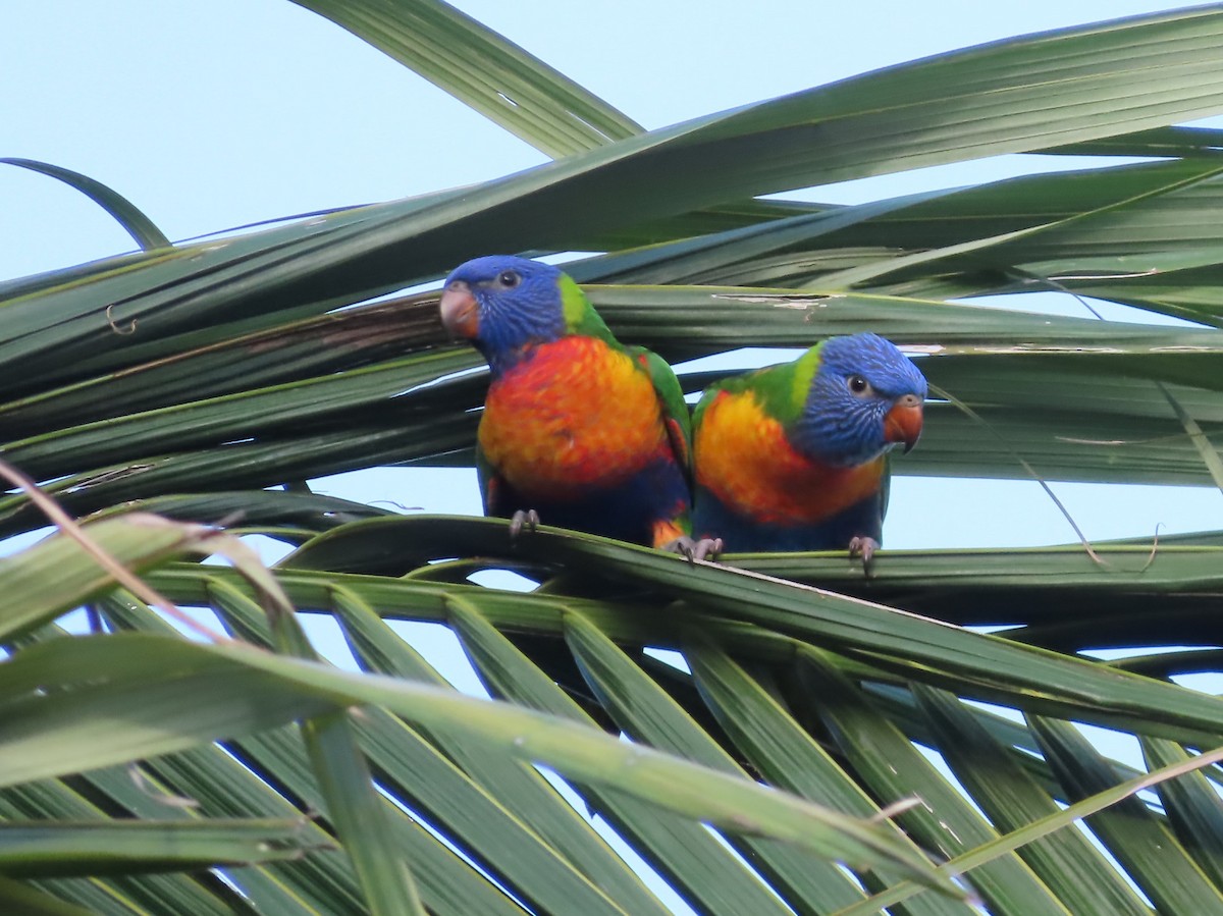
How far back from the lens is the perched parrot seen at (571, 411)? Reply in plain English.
The depth of the perched parrot seen at (571, 411) is 31 inches.
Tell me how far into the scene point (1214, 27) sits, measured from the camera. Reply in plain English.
Point (1214, 27) lies at roughly 23 inches from the camera.
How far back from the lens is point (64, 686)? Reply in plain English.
Measured from the camera, point (64, 686) is 16 inches away.
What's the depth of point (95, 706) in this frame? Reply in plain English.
Relative to the camera, point (95, 706) sits at a depth of 16 inches.
